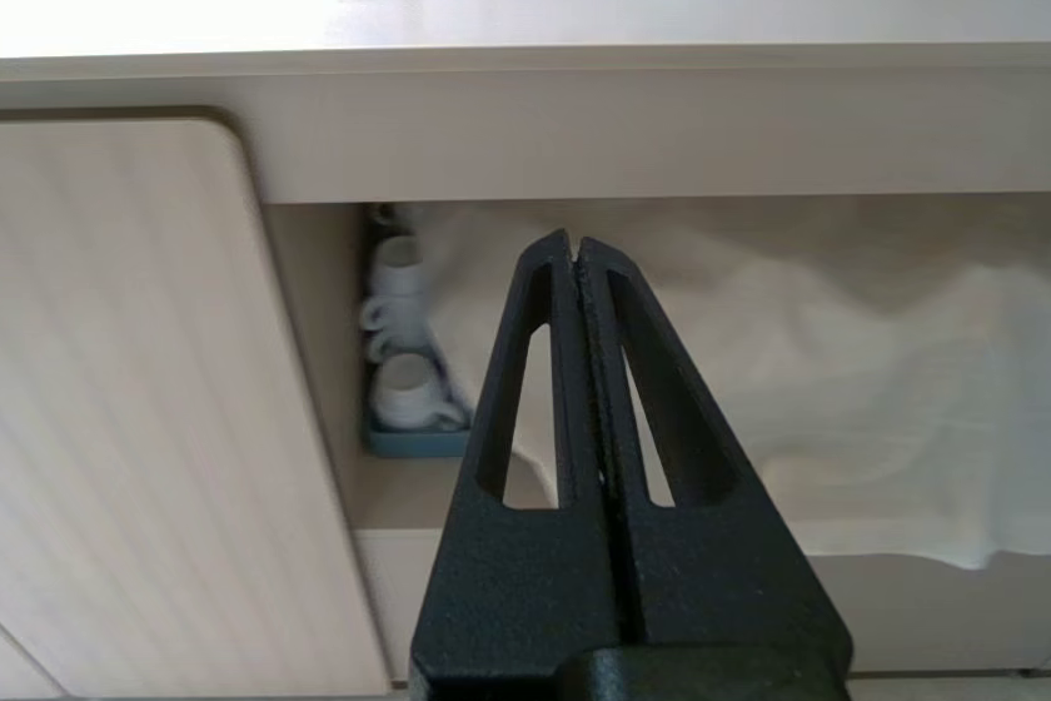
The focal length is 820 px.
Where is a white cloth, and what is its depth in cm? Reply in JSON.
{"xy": [929, 334], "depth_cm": 72.2}
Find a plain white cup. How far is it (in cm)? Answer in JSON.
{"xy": [411, 403], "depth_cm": 79.8}
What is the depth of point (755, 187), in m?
0.498
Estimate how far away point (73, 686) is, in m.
0.980
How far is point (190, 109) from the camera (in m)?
0.455
